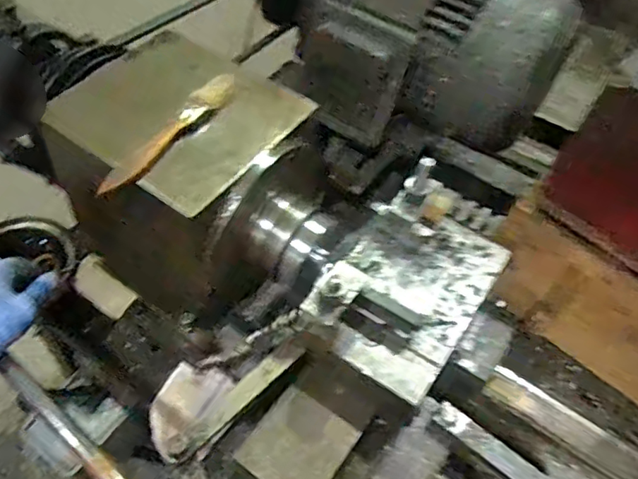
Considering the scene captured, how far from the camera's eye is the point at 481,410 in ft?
1.75

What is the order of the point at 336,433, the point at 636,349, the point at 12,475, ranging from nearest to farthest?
the point at 336,433 → the point at 636,349 → the point at 12,475

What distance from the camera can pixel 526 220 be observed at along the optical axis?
62.1 cm

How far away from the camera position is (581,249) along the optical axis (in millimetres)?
604

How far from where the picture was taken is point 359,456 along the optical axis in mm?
446

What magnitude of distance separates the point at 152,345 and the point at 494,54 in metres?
0.51

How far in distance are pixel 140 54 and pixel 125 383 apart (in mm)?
388

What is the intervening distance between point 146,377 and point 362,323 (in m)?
0.33

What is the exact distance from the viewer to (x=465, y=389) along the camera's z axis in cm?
52.4

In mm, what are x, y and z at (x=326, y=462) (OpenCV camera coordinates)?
(5, 169, 431)

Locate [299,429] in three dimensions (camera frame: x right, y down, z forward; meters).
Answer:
(-0.016, 0.149, 0.444)

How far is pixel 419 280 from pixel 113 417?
0.40 metres

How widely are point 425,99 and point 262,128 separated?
283 mm

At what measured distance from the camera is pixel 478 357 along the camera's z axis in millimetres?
525

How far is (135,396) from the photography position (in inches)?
26.37

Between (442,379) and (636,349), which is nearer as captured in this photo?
(442,379)

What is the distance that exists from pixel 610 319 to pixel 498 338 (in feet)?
0.52

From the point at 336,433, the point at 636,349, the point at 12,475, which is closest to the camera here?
the point at 336,433

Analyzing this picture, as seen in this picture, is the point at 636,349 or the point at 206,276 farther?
the point at 636,349

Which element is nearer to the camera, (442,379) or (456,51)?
(442,379)

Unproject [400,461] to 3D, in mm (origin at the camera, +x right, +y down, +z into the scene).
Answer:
(64, 177, 456)

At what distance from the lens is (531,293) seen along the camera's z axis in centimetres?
65.9

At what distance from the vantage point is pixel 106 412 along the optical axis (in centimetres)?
65.2
